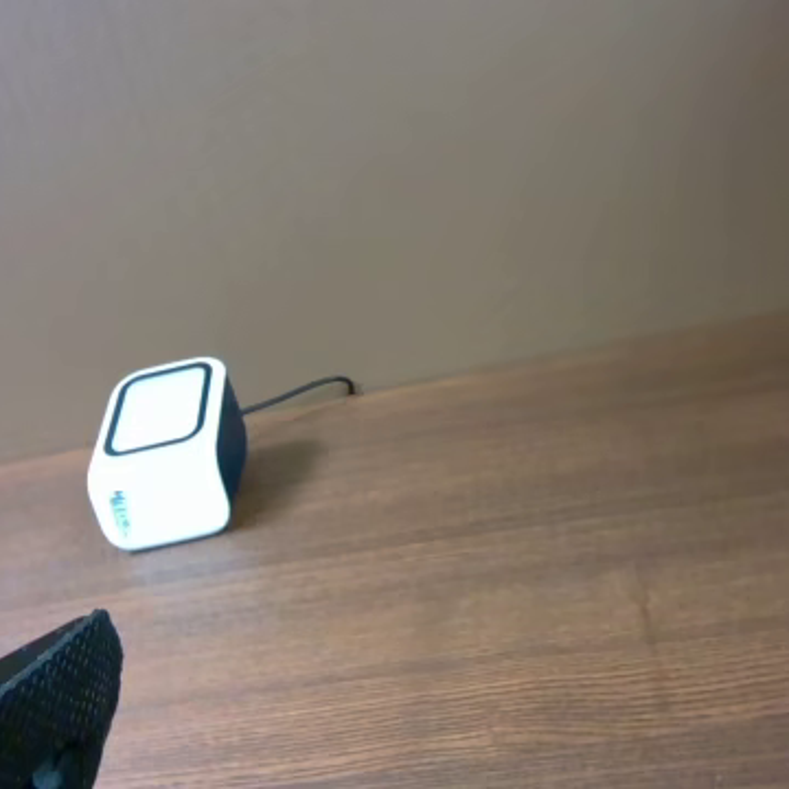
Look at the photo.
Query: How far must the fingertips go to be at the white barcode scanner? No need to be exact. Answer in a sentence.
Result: Distance is 42 centimeters.
